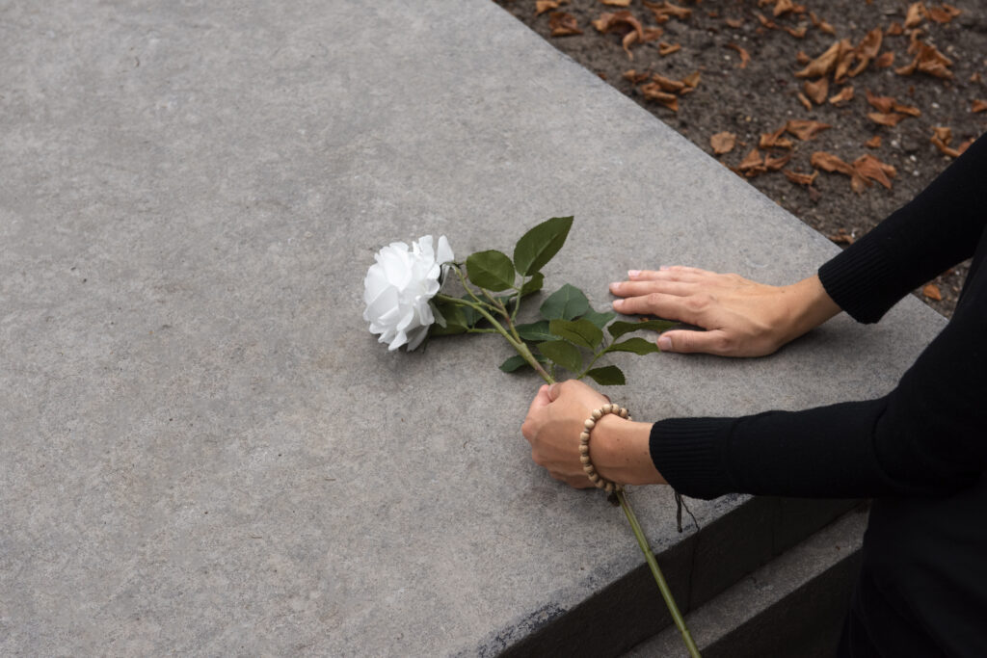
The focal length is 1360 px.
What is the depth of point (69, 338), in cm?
119.8
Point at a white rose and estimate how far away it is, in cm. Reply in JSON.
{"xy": [404, 290], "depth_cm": 107.8}
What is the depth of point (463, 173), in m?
1.34
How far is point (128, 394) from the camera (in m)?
1.15
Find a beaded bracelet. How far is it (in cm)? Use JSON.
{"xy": [585, 446], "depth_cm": 101.8}
